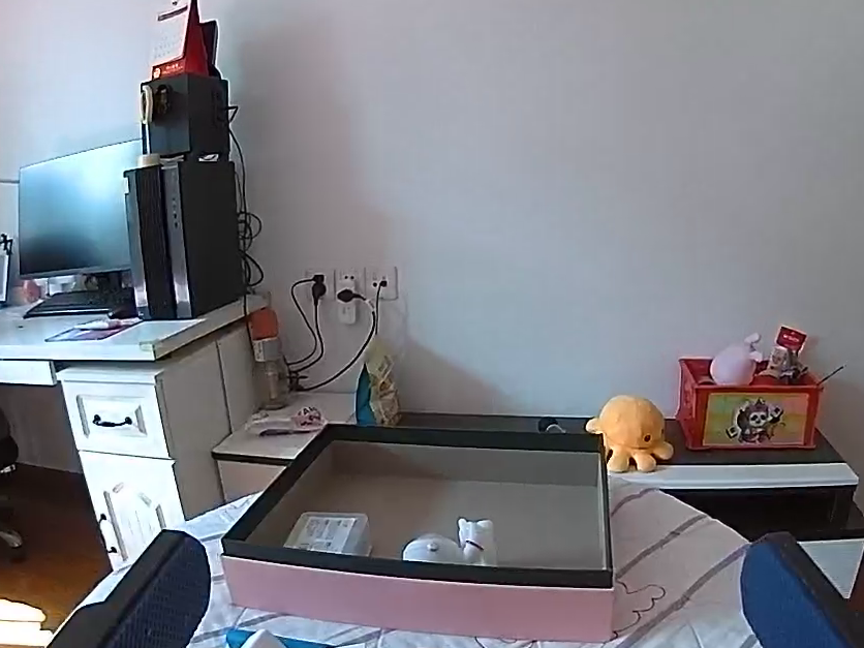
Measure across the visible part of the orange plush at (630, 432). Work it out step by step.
Physical size ≈ 18.1 cm
Endpoints: (612, 398), (650, 470)
Size in pixels = √((650 − 612)² + (470 − 398)²) = 81 px
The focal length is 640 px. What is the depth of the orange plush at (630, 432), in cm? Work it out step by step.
Distance = focal length × physical size ÷ size in pixels = 640 × 18.1 ÷ 81 = 143.0 cm
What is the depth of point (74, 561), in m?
1.61
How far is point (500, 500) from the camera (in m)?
0.60
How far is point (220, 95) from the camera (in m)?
1.45
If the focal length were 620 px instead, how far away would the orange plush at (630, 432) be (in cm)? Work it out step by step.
Distance = focal length × physical size ÷ size in pixels = 620 × 18.1 ÷ 81 = 138.5 cm
